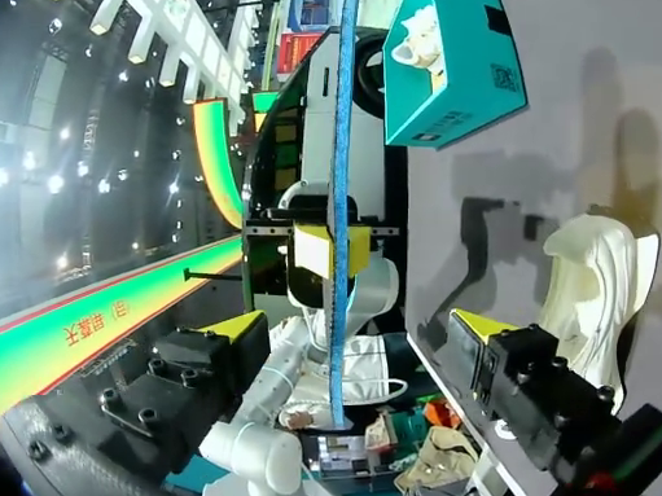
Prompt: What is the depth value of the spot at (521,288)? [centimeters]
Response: 34.3 cm.

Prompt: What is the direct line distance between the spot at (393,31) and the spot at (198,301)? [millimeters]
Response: 7830 mm.

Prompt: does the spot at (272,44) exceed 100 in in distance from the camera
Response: Yes.

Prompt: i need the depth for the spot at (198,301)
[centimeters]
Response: 699.8 cm.

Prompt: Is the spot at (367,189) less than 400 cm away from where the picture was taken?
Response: Yes.

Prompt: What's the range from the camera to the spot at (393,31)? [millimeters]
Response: 500 mm.

